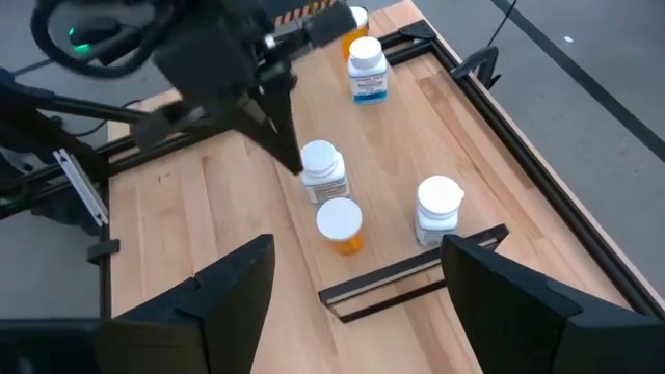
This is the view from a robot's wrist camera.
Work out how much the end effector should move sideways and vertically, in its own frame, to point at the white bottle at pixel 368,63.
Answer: Move the gripper 0.036 metres right and 0.054 metres up.
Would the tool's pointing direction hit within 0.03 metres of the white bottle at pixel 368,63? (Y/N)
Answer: N
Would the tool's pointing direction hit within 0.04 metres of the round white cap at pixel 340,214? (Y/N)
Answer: N
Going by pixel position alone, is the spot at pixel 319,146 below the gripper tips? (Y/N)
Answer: N.
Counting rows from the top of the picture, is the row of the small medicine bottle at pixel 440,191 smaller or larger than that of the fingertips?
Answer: The row number is smaller for the small medicine bottle at pixel 440,191.
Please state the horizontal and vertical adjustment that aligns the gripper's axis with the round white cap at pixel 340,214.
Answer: Go 0.001 metres left and 0.087 metres down.
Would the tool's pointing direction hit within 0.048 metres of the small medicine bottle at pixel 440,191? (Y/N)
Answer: N
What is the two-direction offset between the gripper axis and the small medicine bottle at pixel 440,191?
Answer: Move 0.092 metres right and 0.057 metres down.
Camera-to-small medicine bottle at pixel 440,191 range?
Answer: 0.314 metres from the camera.
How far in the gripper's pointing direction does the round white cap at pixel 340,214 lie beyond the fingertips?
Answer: Around 0.212 metres forward.
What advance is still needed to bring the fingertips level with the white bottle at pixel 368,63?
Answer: That'd be 0.350 metres.
